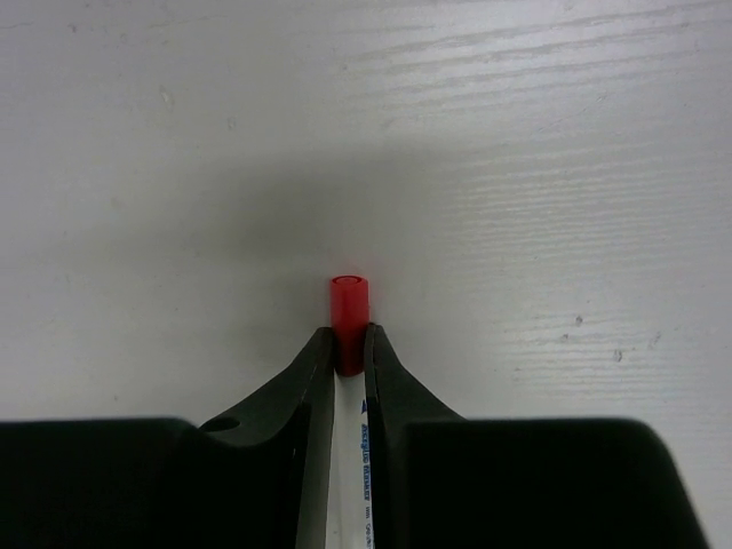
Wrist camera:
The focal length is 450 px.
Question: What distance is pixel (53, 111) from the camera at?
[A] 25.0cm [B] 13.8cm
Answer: [B]

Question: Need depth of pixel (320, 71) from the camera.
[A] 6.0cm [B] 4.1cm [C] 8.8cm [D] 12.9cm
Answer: [D]

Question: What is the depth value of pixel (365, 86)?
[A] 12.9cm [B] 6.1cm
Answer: [A]

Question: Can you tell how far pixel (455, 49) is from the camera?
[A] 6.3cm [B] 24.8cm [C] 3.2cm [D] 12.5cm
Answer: [D]

